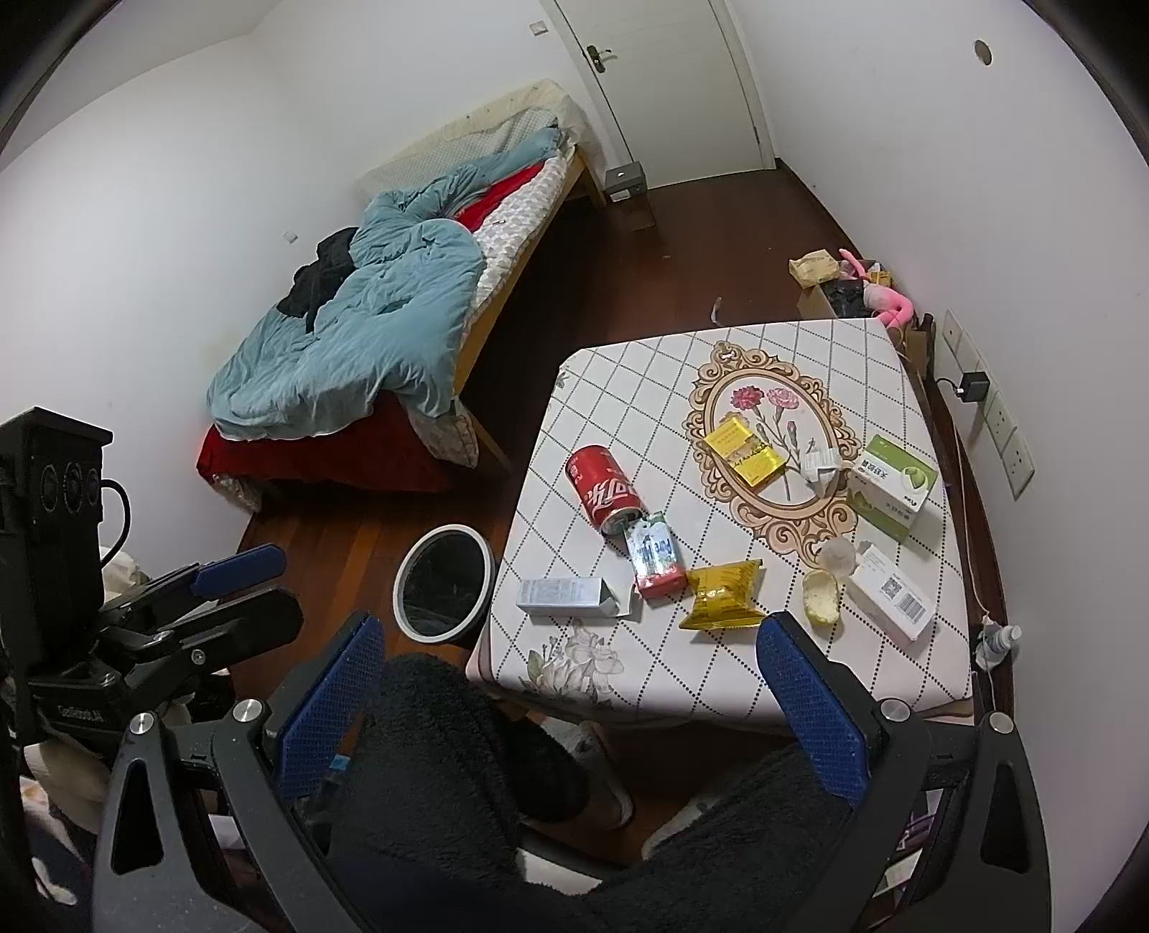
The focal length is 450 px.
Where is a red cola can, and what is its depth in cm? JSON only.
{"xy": [603, 489], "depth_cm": 50.0}
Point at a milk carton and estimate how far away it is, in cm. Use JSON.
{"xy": [652, 556], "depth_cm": 46.4}
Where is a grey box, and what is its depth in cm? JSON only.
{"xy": [564, 596], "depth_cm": 47.5}
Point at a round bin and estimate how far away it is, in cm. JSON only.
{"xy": [442, 591], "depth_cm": 93.7}
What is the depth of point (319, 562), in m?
1.436
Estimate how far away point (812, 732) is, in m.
0.078
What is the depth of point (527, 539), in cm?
58.2
